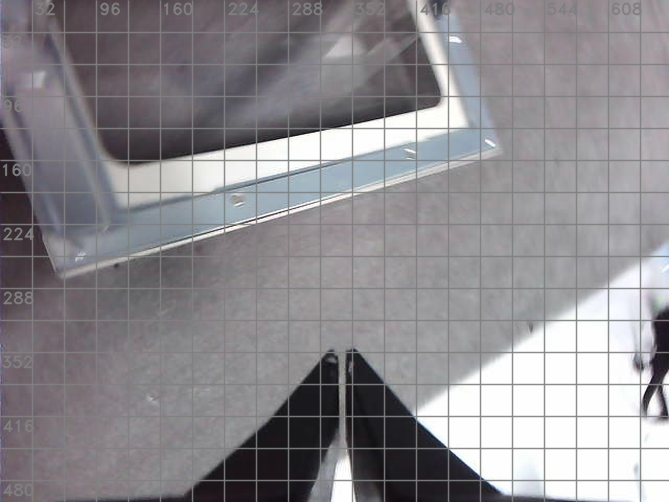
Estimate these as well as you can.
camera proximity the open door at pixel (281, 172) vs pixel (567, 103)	The open door at pixel (281, 172).
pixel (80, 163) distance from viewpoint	20.6 centimeters.
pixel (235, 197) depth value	24.0 centimeters.
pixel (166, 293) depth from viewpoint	25.7 centimeters.
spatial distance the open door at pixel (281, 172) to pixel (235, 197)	3.1 centimeters.
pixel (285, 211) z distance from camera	25.3 centimeters.
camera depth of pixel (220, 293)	27.3 centimeters.
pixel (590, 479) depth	41.7 centimeters.
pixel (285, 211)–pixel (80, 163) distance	9.6 centimeters.
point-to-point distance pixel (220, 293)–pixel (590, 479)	36.7 centimeters.
